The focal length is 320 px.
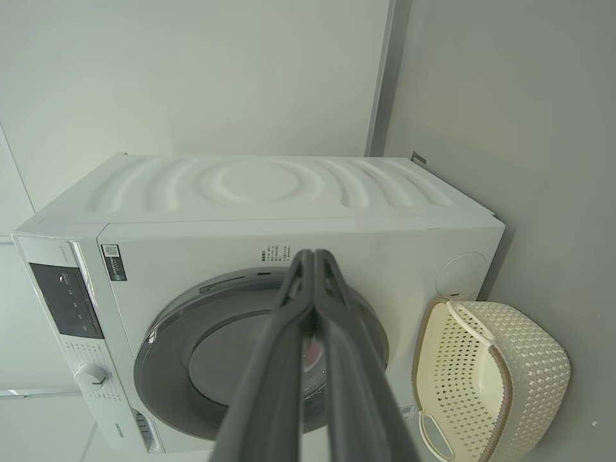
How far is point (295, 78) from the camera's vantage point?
0.897 metres

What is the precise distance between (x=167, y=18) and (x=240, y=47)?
186 millimetres

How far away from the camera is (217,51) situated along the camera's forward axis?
0.846 metres

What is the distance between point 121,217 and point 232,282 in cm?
19.5

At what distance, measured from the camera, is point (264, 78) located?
887 mm

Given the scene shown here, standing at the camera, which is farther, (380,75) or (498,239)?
(380,75)

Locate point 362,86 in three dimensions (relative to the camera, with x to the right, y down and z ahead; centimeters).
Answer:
(15.2, -41.1, 92.5)

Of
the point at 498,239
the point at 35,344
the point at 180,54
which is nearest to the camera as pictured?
the point at 498,239

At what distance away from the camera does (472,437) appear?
565mm

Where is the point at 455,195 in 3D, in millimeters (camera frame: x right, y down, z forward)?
(290, -71, 633)

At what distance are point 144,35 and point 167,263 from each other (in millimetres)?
673

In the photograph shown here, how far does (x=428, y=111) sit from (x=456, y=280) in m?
0.496

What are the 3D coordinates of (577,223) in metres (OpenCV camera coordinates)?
(0.369, -0.011, 0.430)

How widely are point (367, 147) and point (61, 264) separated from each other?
2.744 ft

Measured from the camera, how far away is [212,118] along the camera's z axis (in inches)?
35.82

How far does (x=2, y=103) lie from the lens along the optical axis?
0.813 m

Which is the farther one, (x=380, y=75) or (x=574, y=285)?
(x=380, y=75)

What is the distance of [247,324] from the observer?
1.636ft

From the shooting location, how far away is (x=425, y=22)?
2.871 ft

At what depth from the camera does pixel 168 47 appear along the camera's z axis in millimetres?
825

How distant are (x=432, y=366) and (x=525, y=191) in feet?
1.173

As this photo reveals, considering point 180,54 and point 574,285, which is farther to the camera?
point 180,54

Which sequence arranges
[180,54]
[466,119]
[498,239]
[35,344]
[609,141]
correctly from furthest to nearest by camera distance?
[35,344], [180,54], [466,119], [498,239], [609,141]
